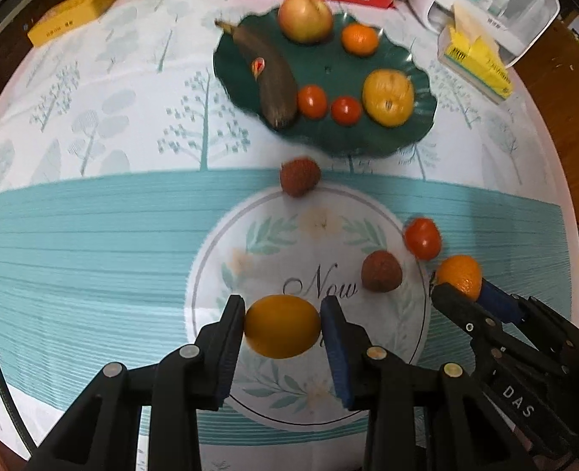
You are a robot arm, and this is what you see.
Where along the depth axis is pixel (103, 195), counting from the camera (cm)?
18.6 centimeters
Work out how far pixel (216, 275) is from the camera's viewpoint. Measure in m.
0.187 meters
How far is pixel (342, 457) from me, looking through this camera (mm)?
164 millimeters
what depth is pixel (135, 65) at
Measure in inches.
8.7 inches
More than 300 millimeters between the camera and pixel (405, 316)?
no
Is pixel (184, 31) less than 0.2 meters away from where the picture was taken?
no
